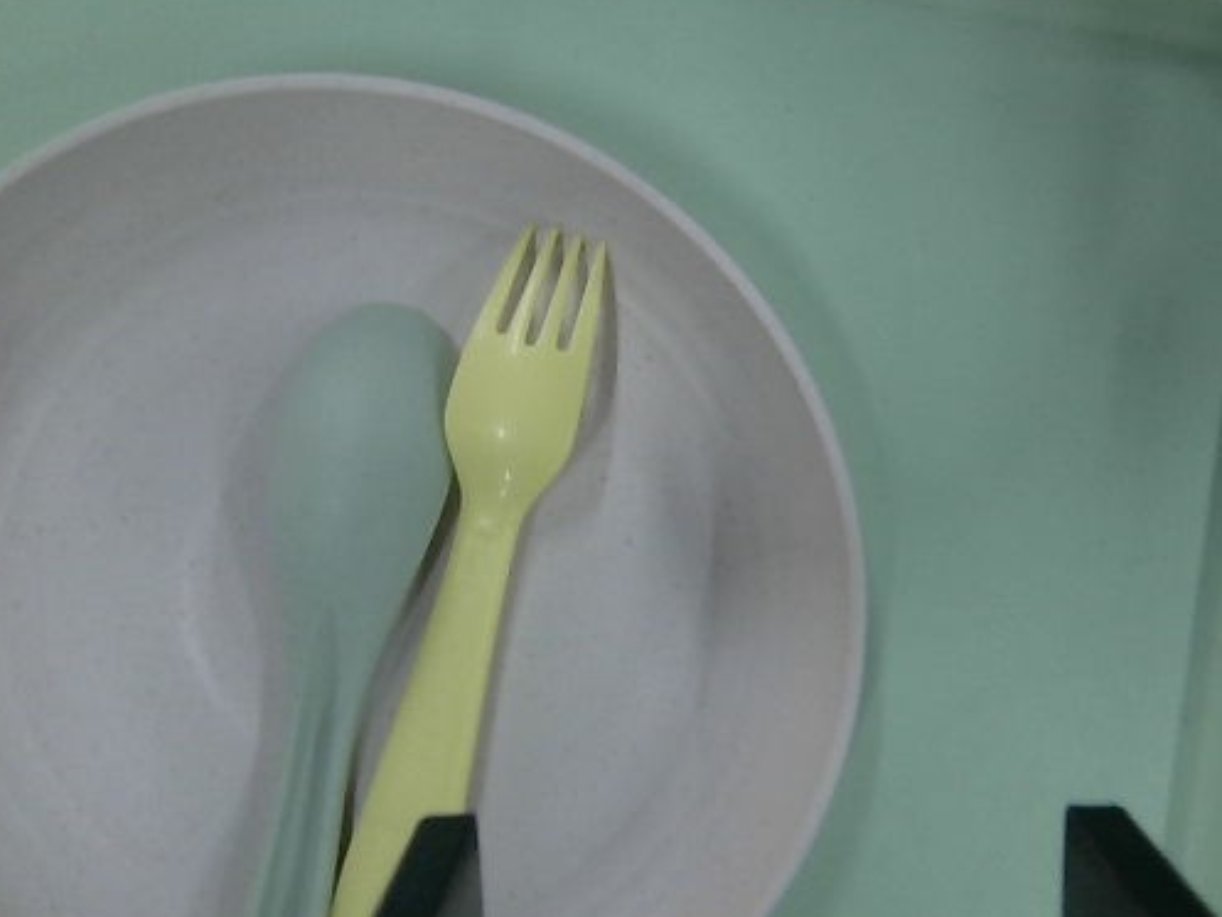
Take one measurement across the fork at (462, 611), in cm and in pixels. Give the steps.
Real size ~ 13.1 cm
Edges: (402, 854), (558, 231)
Apparent size = sqrt((558 - 402)**2 + (854 - 231)**2) = 642 px
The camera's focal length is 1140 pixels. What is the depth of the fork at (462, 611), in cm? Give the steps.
Depth = focal length * real size / apparent size = 1140 * 13.1 / 642 = 23.3 cm
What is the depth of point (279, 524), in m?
0.23
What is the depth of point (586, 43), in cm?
24.1
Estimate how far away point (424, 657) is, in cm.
23.6
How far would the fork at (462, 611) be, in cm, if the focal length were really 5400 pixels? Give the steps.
Depth = focal length * real size / apparent size = 5400 * 13.1 / 642 = 110.2 cm
